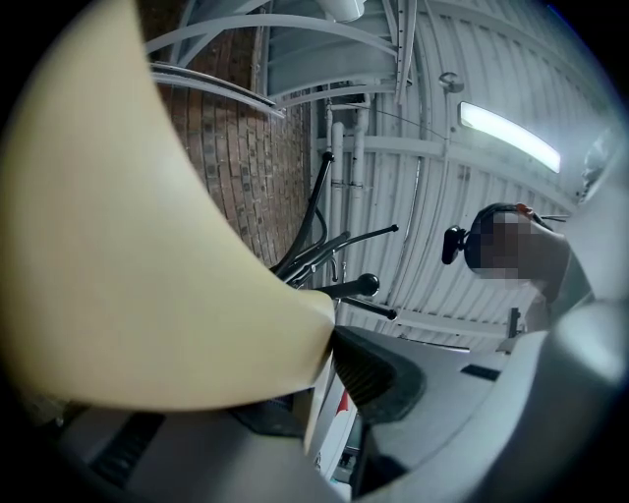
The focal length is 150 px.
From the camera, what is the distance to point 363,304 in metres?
0.263

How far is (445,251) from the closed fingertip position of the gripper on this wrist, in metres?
0.384

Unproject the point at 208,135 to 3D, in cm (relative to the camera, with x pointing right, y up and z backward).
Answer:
(-42.1, 46.1, -41.1)

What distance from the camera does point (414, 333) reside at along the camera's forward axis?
1954 mm

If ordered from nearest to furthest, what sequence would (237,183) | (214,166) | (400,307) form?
1. (214,166)
2. (237,183)
3. (400,307)

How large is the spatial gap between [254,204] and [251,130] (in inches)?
15.39

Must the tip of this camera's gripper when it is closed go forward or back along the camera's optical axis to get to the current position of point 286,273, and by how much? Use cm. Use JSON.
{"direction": "forward", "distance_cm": 10.4}

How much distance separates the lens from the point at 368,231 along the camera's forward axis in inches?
64.58

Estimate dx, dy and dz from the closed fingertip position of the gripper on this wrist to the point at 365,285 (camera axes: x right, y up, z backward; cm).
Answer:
(3.8, 2.2, -2.4)

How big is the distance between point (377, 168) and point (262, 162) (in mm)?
1148

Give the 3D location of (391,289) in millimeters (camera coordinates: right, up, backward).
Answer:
(1012, -497, -1842)

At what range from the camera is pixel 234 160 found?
22.02 inches

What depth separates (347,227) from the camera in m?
1.335

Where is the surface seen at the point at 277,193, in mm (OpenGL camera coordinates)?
(-249, 382, -895)

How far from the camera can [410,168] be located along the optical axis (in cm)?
119.3

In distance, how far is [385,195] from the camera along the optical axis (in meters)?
1.400

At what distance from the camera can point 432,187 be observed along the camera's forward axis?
1.170 metres

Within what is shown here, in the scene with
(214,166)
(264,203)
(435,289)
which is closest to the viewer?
(214,166)

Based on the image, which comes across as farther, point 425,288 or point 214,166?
point 425,288

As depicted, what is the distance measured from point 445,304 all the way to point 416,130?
2126mm

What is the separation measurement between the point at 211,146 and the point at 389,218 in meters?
1.597

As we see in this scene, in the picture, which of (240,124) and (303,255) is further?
(240,124)

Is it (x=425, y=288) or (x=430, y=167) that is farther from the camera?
(x=425, y=288)

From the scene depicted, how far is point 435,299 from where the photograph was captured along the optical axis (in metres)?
1.623

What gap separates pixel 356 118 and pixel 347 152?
331 millimetres

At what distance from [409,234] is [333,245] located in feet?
4.872

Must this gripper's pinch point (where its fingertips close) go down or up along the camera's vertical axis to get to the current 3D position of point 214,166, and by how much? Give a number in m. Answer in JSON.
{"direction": "up", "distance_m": 0.405}
